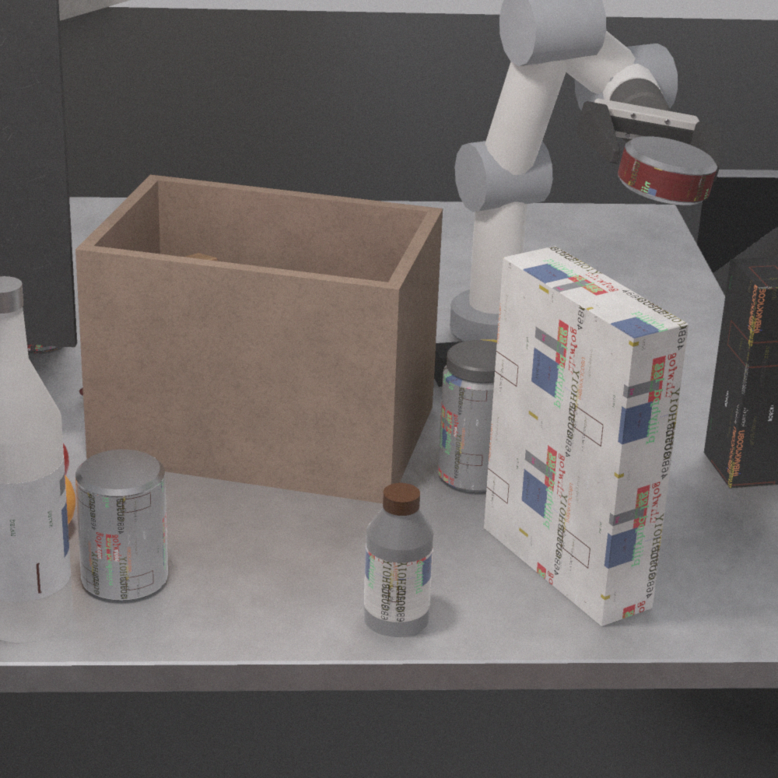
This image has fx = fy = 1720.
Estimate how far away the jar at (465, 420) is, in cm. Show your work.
Real size ~ 14.1 cm
Edges: (460, 489), (471, 340)
Size in pixels = sqrt((471 - 460)**2 + (489 - 340)**2) = 149 px
Depth = focal length * real size / size in pixels = 1720 * 14.1 / 149 = 162.8 cm
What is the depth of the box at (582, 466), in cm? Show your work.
Real size ~ 28.5 cm
Edges: (573, 602), (597, 271)
Size in pixels = sqrt((597 - 573)**2 + (602 - 271)**2) = 332 px
Depth = focal length * real size / size in pixels = 1720 * 28.5 / 332 = 147.7 cm
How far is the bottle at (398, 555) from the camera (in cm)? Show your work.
Real size ~ 13.0 cm
Edges: (395, 636), (401, 483)
Size in pixels = sqrt((401 - 395)**2 + (636 - 483)**2) = 153 px
Depth = focal length * real size / size in pixels = 1720 * 13.0 / 153 = 146.1 cm
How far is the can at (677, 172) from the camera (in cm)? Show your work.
Real size ~ 8.3 cm
Edges: (622, 158), (712, 182)
Size in pixels = sqrt((712 - 622)**2 + (182 - 158)**2) = 93 px
Depth = focal length * real size / size in pixels = 1720 * 8.3 / 93 = 153.5 cm
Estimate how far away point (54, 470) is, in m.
1.348
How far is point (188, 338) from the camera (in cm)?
157.6
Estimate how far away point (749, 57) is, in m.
5.733
